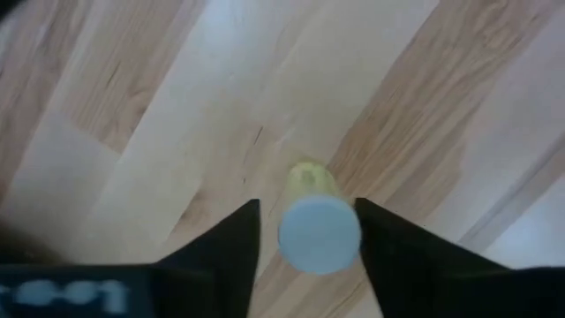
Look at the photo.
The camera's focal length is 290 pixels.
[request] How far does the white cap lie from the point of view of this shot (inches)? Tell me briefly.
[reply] The depth of the white cap is 3.5 inches.
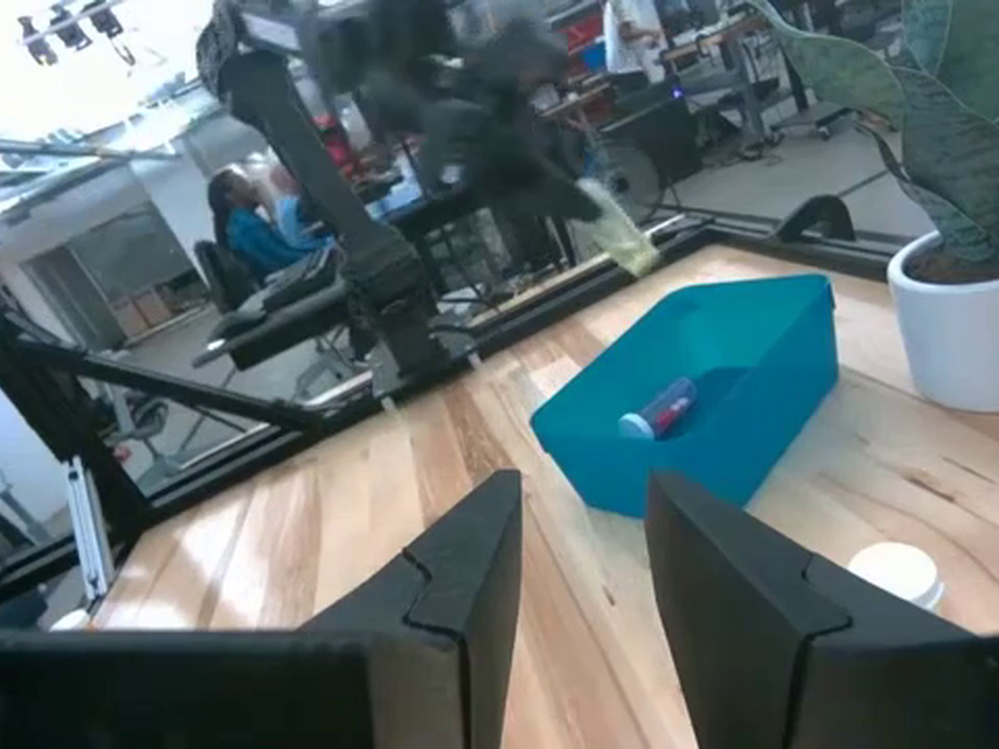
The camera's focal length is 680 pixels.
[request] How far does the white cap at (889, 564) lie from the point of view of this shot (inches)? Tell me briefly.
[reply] The depth of the white cap at (889, 564) is 8.9 inches.
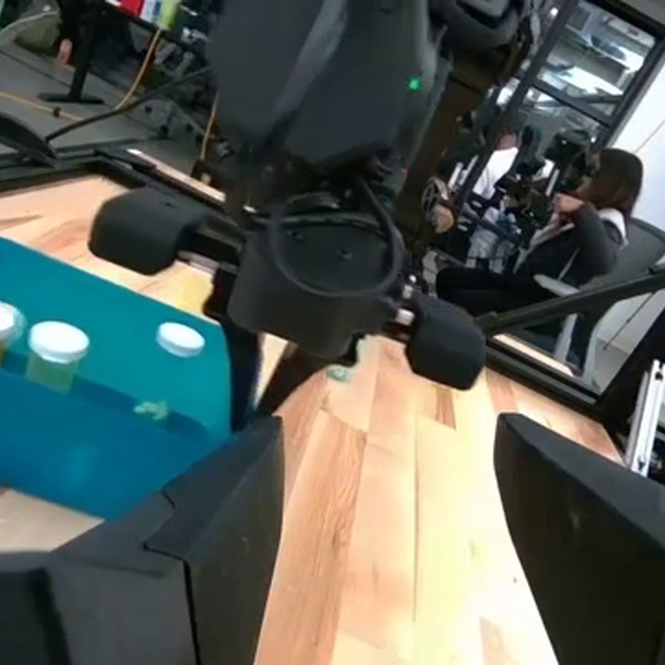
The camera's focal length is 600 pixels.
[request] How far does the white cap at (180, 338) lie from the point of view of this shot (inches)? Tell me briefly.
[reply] The depth of the white cap at (180, 338) is 14.4 inches.
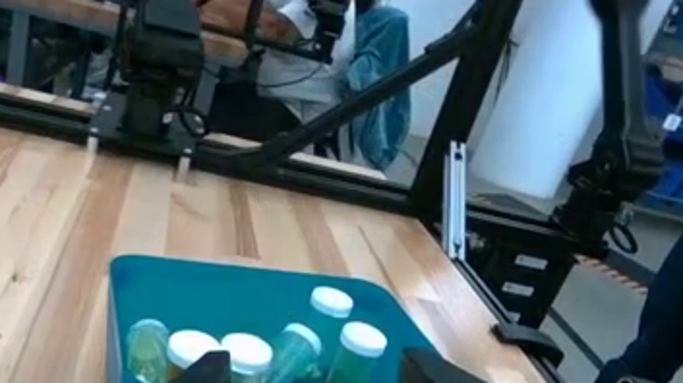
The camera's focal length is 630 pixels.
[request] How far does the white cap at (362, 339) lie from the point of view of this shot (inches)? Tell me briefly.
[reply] The depth of the white cap at (362, 339) is 14.8 inches.
